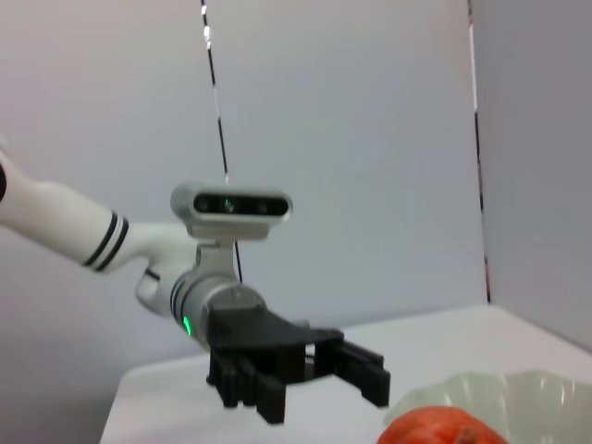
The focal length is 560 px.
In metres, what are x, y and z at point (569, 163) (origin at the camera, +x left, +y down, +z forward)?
(-0.332, -0.075, 0.703)

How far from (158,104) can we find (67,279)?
0.29 metres

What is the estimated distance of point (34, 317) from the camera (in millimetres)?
824

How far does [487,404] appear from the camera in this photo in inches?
21.53

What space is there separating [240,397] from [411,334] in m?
0.54

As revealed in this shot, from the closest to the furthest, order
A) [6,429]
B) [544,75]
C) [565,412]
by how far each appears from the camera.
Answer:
[565,412]
[544,75]
[6,429]

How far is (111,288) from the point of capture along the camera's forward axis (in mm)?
842

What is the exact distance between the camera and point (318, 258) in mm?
901

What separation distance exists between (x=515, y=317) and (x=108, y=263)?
0.62 m

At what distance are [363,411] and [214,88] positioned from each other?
1.631 ft

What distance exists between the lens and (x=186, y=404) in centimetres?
70.6

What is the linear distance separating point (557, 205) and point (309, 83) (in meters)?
0.39

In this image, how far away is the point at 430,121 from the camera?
0.88 meters

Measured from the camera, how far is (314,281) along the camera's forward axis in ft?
2.98

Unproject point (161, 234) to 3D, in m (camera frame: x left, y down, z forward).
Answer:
(0.138, 0.011, 0.551)

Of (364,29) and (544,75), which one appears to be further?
(364,29)

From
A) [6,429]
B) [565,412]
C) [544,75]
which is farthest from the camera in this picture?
[6,429]

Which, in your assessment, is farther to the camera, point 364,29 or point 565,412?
point 364,29

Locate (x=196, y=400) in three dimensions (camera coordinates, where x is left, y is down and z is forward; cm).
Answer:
(13.3, 22.4, 71.2)

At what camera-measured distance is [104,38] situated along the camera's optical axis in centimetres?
79.8

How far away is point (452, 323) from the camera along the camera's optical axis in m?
0.87

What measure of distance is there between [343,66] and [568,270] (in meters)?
0.43

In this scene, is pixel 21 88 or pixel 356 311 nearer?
pixel 21 88
